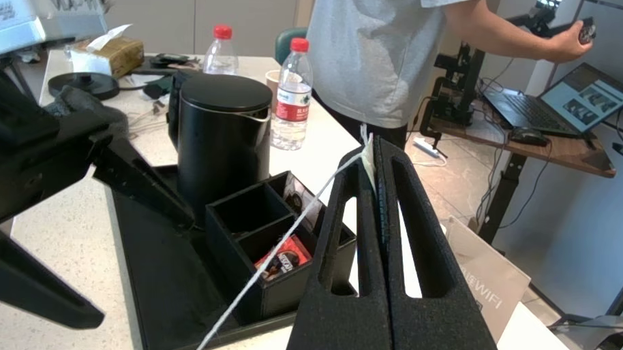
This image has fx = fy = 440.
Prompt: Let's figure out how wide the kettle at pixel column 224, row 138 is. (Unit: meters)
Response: 0.121 m

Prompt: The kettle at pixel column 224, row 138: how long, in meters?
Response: 0.173 m

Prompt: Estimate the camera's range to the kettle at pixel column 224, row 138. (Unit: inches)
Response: 21.8 in

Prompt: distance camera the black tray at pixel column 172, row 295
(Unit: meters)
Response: 0.505 m

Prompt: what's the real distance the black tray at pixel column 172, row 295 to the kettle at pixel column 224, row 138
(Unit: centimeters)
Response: 19.7 cm

